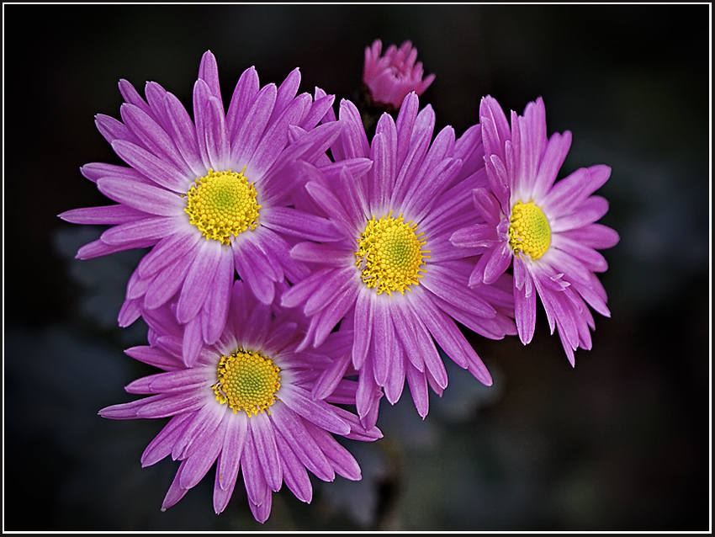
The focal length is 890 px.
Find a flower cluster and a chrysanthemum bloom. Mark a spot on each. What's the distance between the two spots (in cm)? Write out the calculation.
Flower cluster: at (329, 263), depth ≈ 14.8 cm
Chrysanthemum bloom: at (400, 257), depth ≈ 16.1 cm
Difference in the image plane ≈ 1.3 cm
Depth difference = 16.1 − 14.8 = 1.3 cm
Total distance = √(difference in the image plane² + depth difference²) = √(1.3² + 1.3²) = 1.8 cm
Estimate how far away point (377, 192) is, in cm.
15.8
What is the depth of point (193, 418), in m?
0.154
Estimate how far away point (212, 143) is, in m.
0.154
